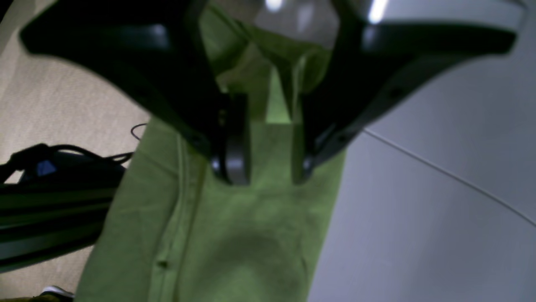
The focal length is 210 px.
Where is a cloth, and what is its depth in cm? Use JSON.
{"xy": [205, 240], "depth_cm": 14.7}
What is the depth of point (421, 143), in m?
0.15
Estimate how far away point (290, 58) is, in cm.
15.3
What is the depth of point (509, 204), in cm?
14.1
